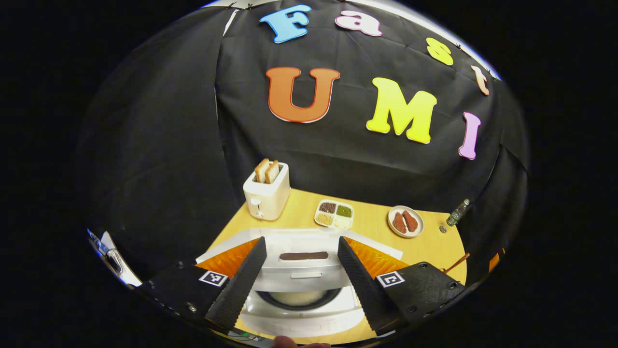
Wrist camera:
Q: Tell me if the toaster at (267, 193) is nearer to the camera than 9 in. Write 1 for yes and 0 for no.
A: 0
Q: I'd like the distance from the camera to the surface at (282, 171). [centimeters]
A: It's about 54.0 cm away.
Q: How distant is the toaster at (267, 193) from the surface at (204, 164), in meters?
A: About 0.436 m.
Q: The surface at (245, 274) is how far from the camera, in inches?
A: The camera is 3.3 in from the surface at (245, 274).
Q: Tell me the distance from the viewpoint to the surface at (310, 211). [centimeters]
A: The camera is 58.7 cm from the surface at (310, 211).
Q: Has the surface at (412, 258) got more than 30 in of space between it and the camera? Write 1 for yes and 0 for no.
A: 0
